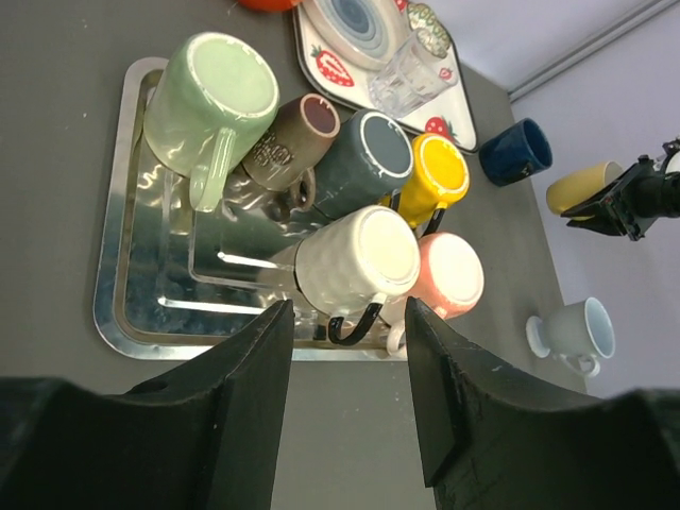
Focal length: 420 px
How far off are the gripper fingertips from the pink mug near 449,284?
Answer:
0.258 m
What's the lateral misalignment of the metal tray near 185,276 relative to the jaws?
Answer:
left: 0.129 m
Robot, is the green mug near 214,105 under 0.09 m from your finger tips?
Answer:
no
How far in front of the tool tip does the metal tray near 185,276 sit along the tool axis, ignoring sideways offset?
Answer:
0.116 m
